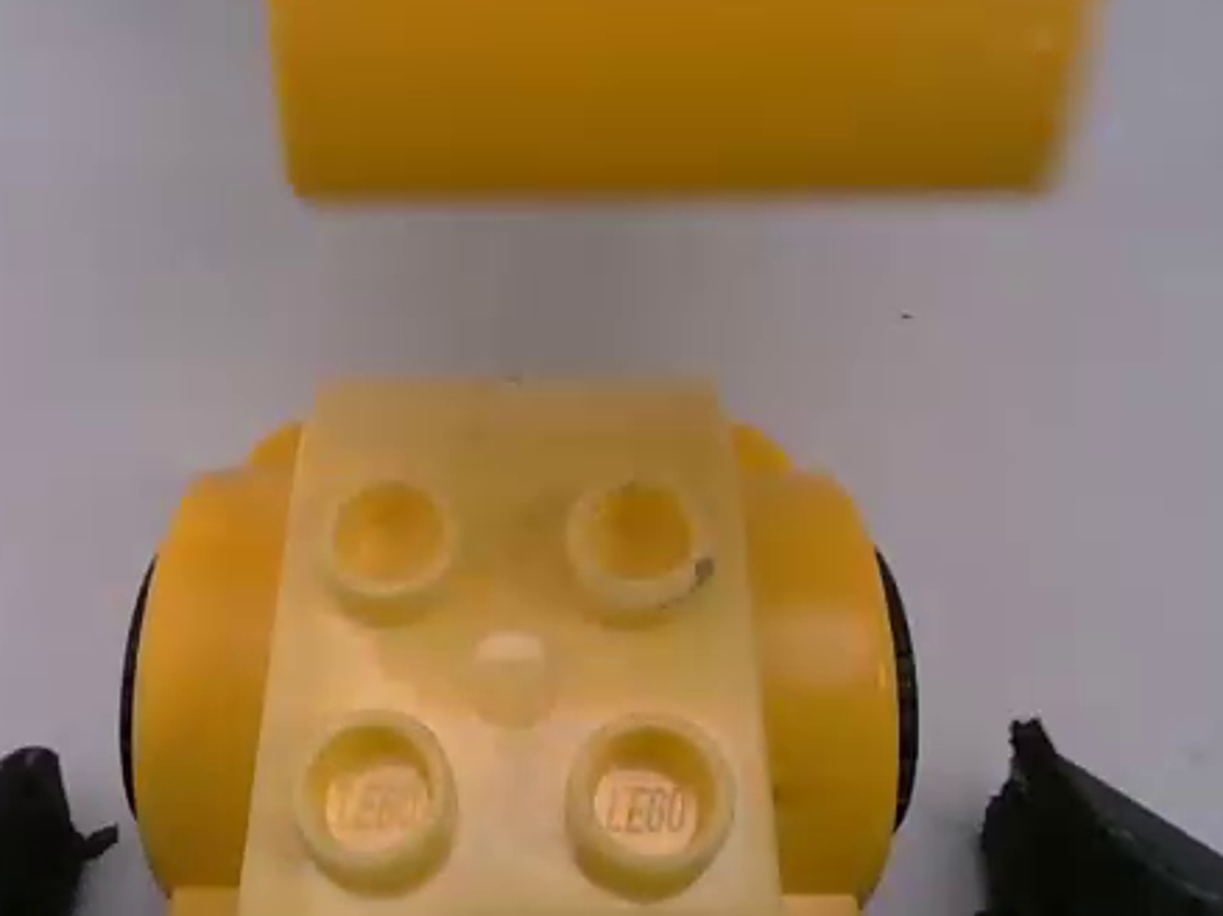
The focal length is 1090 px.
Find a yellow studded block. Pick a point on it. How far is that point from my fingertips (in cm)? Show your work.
Where the fingertips would meet: at (523, 814), depth ≈ 9.5 cm
Yellow studded block: at (515, 755), depth ≈ 6.9 cm
Forward = object depth - fingertip depth = 6.9 - 9.5 = -2.6 cm
Right of the fingertips ≈ -0.1 cm
Down from the fingertips ≈ -1.3 cm
Straight-line distance = √(forward² + right² + down²) = √((-2.6)² + (-0.1)² + (-1.3)²) = 2.9 cm
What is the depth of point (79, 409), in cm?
13.0
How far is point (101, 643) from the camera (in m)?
0.114
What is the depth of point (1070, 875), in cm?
8.1
